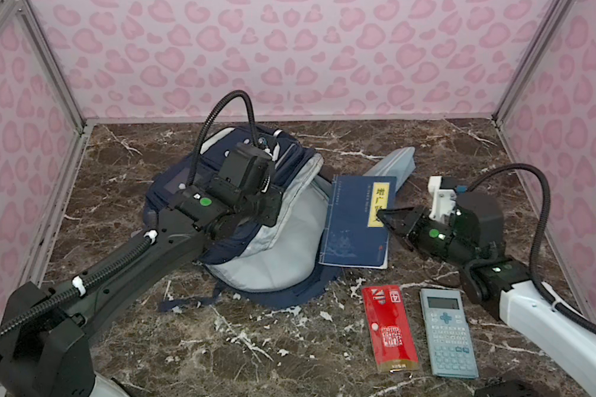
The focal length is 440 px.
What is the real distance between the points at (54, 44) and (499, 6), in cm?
105.8
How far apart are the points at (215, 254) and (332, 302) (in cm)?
25.8
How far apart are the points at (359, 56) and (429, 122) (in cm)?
29.4
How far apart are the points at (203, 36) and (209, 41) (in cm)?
1.9
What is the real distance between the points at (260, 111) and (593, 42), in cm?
78.5
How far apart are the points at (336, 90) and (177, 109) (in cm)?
44.7
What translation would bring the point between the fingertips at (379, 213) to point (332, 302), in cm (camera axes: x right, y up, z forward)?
-7.8, -18.9, 6.4
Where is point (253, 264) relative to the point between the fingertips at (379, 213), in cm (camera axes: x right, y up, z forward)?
-24.1, -11.7, 9.2
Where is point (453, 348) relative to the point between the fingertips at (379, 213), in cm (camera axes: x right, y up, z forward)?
13.5, -25.1, -1.1
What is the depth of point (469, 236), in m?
0.661
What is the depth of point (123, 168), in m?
1.133
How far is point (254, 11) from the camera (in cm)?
102.4
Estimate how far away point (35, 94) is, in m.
1.073
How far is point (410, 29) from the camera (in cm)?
106.3
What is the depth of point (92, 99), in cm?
121.1
